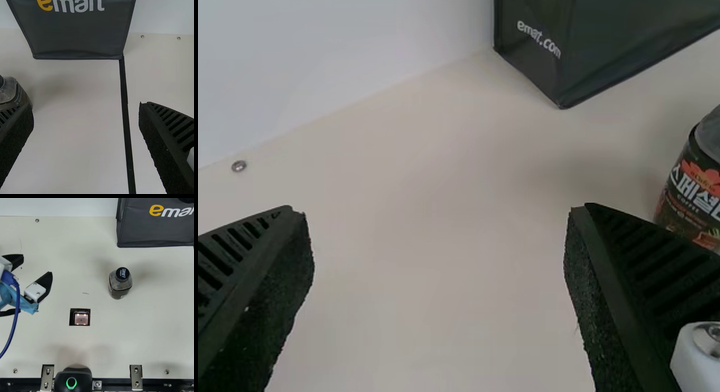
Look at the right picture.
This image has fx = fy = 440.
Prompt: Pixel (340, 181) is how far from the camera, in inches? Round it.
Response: 17in.

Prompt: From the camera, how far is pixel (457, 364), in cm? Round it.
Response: 32cm.

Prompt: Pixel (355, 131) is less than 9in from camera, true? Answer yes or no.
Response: No.

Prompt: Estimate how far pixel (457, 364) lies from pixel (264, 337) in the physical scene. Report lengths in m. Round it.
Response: 0.25m.

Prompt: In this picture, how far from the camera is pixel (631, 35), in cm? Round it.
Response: 43cm.

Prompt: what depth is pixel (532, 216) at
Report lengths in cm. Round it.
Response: 39cm.

